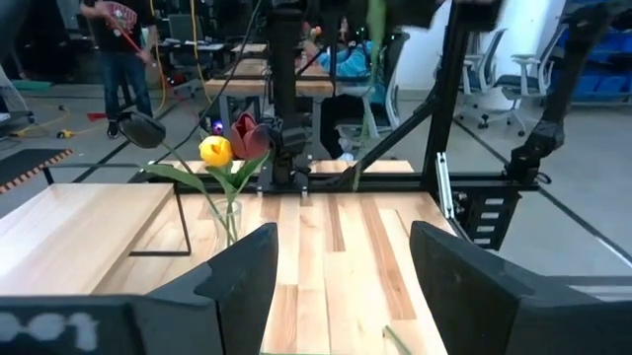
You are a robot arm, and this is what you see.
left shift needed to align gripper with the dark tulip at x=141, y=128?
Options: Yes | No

Yes

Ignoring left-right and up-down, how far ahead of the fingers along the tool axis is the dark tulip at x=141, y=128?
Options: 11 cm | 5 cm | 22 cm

22 cm

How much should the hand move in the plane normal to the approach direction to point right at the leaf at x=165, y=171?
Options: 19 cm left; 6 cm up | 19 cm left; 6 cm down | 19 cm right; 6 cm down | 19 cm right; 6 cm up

19 cm left; 6 cm down

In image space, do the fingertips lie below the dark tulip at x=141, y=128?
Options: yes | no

yes

